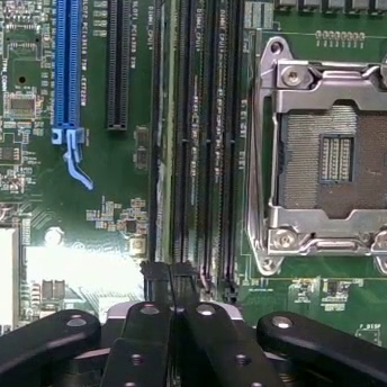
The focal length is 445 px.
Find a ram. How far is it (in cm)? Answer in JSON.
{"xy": [172, 117], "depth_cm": 18.7}
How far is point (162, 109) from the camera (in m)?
0.19
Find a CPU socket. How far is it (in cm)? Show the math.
Position in the image: (338, 157)
Edge pixels: (338, 254), (340, 62)
Size in the image = √((340 − 338)² + (254 − 62)²) = 192 px
Actual size ≈ 8.3 cm
Distance from the camera = focal length × actual size ÷ size in the image = 445 × 8.3 ÷ 192 = 19.2 cm
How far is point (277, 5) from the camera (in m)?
0.19
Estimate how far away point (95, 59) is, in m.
0.18
